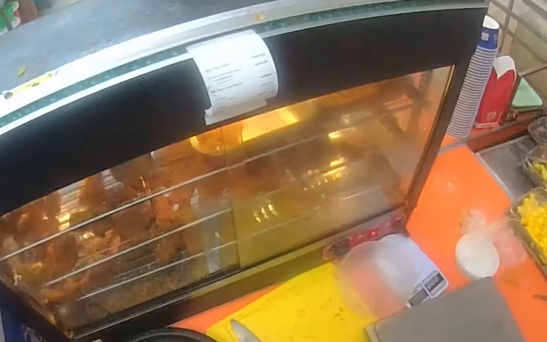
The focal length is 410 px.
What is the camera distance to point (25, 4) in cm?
342.7

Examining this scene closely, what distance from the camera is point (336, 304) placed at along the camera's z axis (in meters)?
0.90

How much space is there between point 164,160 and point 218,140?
11.0 cm

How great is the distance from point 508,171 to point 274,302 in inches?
34.51

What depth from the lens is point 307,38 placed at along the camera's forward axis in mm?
964

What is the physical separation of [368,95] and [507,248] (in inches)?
23.47

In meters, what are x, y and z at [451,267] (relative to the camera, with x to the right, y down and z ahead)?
(0.464, 0.217, 0.955)

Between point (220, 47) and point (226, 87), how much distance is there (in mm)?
48

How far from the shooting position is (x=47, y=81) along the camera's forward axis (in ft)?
1.25

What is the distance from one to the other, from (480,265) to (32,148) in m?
1.00

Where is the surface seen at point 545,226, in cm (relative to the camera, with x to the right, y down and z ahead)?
(81.4, 10.3, 100.2)

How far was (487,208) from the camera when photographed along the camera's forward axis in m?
1.05

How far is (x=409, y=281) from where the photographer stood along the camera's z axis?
0.91m

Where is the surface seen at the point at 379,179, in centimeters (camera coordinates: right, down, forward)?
(25.4, 1.2, 95.6)

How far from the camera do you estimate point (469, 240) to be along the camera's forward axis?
984mm

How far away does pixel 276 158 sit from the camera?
0.74 meters

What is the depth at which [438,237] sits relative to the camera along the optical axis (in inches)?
39.81
